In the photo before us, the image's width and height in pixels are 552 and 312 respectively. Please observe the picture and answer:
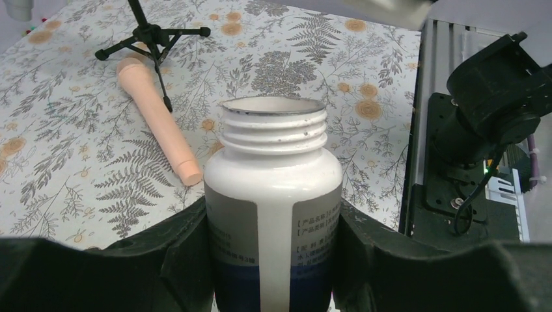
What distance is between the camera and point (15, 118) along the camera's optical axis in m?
0.413

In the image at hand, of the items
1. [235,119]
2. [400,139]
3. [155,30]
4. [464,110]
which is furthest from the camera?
[155,30]

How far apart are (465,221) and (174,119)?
405 mm

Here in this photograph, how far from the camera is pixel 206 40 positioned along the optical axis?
513mm

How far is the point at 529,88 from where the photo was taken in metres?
0.242

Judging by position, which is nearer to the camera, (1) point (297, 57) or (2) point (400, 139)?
(2) point (400, 139)

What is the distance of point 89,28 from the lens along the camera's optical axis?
533mm

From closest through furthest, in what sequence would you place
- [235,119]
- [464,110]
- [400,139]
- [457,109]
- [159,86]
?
[235,119]
[464,110]
[457,109]
[400,139]
[159,86]

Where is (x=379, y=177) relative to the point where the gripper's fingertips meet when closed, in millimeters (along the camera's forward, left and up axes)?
(213, -135, -6)

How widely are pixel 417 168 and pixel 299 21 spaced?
0.361 meters

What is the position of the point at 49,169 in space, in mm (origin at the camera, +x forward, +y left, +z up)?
(366, 302, -15)

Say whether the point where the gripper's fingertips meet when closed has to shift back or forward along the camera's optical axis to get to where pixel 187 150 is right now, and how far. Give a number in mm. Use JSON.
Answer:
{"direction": "forward", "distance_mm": 202}

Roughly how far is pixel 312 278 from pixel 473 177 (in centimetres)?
34.8

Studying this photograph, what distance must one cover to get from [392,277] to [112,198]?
1.209 feet

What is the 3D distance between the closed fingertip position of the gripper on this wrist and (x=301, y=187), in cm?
6.9

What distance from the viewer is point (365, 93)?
0.442m

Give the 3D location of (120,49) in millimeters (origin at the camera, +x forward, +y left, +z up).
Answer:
(500, 282, 197)

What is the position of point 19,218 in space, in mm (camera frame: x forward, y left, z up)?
(331, 308, -71)

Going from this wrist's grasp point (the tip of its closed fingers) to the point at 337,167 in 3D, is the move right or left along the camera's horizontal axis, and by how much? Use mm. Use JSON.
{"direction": "right", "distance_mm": 22}

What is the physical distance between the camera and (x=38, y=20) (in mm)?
556

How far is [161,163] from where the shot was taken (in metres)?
0.372

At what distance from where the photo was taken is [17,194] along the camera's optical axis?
1.142 feet

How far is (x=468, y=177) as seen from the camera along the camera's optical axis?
1.141 ft

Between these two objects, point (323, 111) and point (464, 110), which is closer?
point (323, 111)

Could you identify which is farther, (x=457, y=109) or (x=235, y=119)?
(x=457, y=109)

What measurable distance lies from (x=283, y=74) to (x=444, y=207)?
304mm

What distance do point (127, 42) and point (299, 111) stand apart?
1.548 feet
